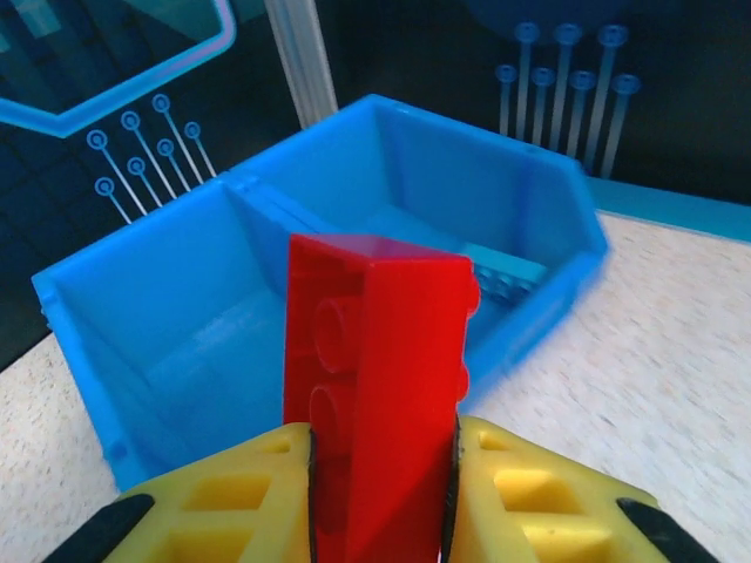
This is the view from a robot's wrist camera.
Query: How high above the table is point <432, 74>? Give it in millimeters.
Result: 86 mm
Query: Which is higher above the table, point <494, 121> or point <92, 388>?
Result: Point <92, 388>
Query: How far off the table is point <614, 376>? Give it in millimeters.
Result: 0 mm
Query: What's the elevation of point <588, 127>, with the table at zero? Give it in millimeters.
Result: 49 mm
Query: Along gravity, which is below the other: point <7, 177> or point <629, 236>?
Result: Point <629, 236>
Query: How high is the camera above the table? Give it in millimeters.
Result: 280 mm
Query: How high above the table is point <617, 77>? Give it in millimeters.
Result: 98 mm
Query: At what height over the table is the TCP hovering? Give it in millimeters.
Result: 192 mm
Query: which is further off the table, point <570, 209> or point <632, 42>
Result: Point <632, 42>
